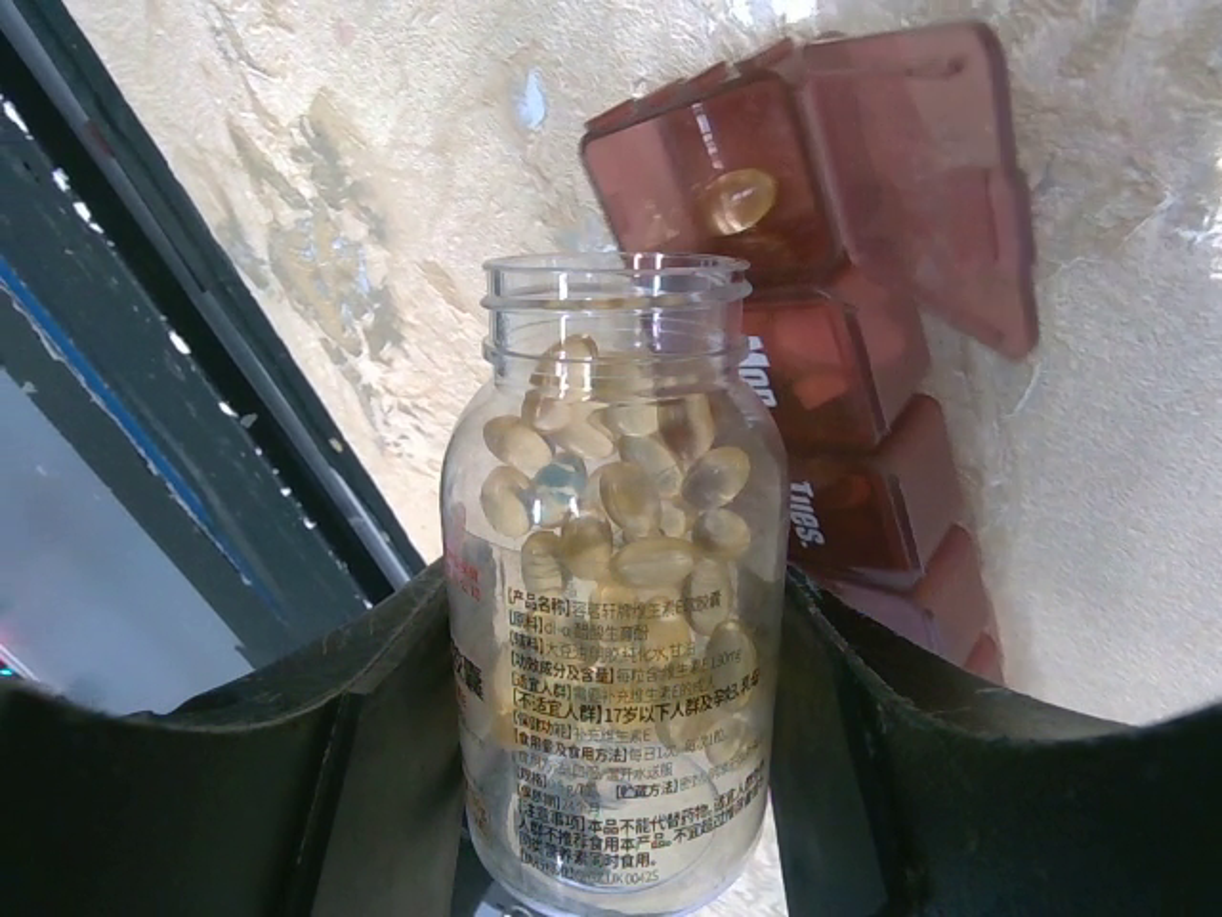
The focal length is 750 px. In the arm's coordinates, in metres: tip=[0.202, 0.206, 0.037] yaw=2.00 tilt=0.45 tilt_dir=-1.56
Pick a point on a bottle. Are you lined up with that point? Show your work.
Bottle: pixel (613, 476)
Going straight down, the gripper lands at: (674, 468)
Offset right in the image ≈ 0.013 m (as if seen from straight overhead; perspective puts the point's pixel left of the landing spot)
Offset up in the image ≈ 0.050 m
Image right, in the arm's axes = (cos(yaw), sin(yaw)) = (cos(2.00), sin(2.00)) = (-0.416, 0.909)
Image up, in the arm's axes = (-sin(yaw), cos(yaw)) = (-0.909, -0.416)
Move = offset right × image right + offset up × image up = 0.013 × (-0.416, 0.909) + 0.050 × (-0.909, -0.416) = (-0.051, -0.009) m
Target = tip + move = (0.202, 0.206) + (-0.051, -0.009) = (0.151, 0.197) m
Length of the move = √((-0.051)² + (-0.009)²) = 0.052 m
Lined up (within 0.02 m)? 0.052 ≥ 0.02, so no
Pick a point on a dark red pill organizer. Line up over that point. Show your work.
Dark red pill organizer: pixel (846, 163)
Going straight down, the gripper lands at: (674, 468)
Offset right in the image ≈ 0.027 m
Offset up in the image ≈ 0.075 m
Image right, in the arm's axes = (cos(yaw), sin(yaw)) = (cos(2.00), sin(2.00)) = (-0.416, 0.909)
Image up, in the arm's axes = (-sin(yaw), cos(yaw)) = (-0.909, -0.416)
Move = offset right × image right + offset up × image up = 0.027 × (-0.416, 0.909) + 0.075 × (-0.909, -0.416) = (-0.079, -0.007) m
Target = tip + move = (0.202, 0.206) + (-0.079, -0.007) = (0.123, 0.199) m
Length of the move = √((-0.079)² + (-0.007)²) = 0.079 m
Lined up already (within 0.02 m)? 0.079 ≥ 0.02, so no
